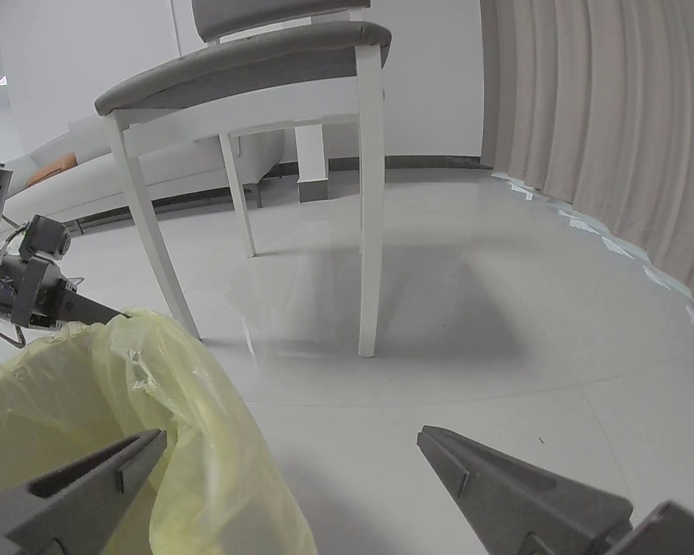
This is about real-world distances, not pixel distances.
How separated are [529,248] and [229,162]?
0.91 metres

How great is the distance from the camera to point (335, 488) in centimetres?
26.6

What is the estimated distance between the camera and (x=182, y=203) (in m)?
1.36

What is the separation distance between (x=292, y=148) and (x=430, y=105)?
3.259 feet

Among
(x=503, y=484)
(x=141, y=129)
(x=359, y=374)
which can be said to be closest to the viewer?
(x=503, y=484)

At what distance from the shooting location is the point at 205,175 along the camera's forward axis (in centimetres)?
109.1

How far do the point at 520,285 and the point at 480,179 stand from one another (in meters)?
1.29

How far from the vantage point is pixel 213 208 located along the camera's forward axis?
51.54 inches

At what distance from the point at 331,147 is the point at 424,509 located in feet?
6.50

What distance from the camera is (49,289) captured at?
5.17 inches

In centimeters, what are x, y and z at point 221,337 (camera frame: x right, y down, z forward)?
(-24.3, 11.6, 48.4)

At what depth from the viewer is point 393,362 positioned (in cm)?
43.9

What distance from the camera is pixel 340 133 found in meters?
1.79

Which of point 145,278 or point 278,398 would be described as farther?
point 145,278

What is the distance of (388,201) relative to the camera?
1212 millimetres

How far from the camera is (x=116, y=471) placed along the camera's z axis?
0.144 feet

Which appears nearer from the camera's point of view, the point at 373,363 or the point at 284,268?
the point at 373,363

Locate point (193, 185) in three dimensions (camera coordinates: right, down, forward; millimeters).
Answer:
(-695, -446, 1109)

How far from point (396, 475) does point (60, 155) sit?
2856mm

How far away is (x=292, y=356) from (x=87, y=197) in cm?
155.1

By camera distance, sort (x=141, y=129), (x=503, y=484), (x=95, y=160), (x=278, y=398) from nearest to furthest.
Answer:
(x=503, y=484)
(x=141, y=129)
(x=278, y=398)
(x=95, y=160)

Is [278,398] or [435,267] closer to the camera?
[278,398]

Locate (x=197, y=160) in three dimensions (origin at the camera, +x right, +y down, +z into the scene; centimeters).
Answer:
(-63.7, -53.4, 104.2)
